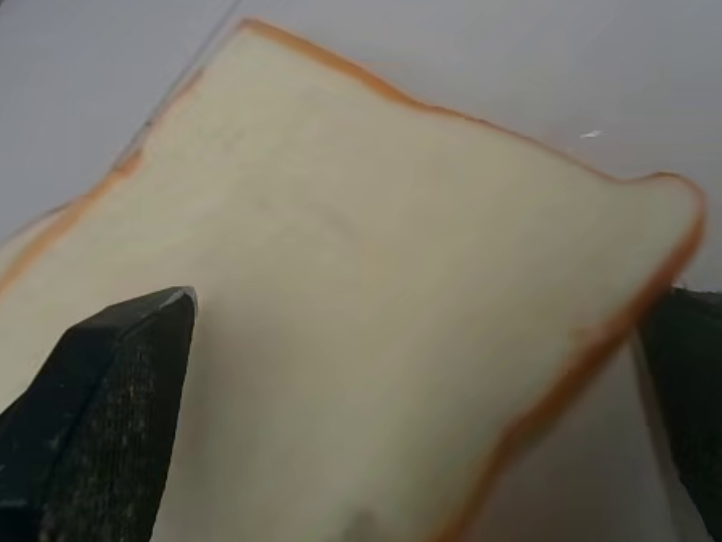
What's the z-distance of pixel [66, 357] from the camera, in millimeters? 70 mm.
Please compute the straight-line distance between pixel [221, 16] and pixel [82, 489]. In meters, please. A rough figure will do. 0.18 m.
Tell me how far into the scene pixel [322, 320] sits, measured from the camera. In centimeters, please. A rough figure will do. 11 cm.
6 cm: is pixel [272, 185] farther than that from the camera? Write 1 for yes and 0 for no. 1
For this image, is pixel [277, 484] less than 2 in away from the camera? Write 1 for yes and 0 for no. 0
